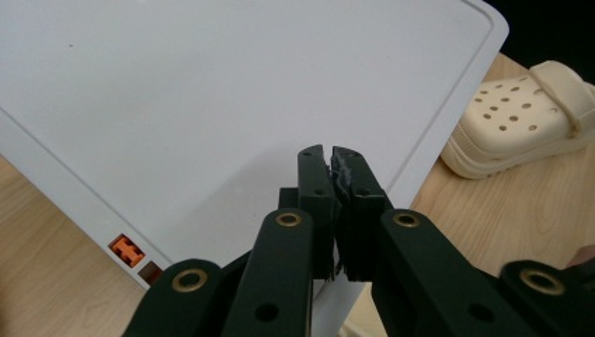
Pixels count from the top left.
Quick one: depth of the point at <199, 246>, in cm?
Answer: Somewhere near 9.5 cm.
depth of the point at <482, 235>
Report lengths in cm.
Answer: Roughly 31.5 cm.
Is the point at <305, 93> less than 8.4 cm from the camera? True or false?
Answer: False.
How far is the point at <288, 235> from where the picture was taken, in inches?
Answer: The camera is 2.5 in from the point at <288, 235>.
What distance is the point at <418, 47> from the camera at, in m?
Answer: Roughly 0.165 m from the viewpoint.
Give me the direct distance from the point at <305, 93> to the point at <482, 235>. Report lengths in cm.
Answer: Best guess: 28.1 cm.
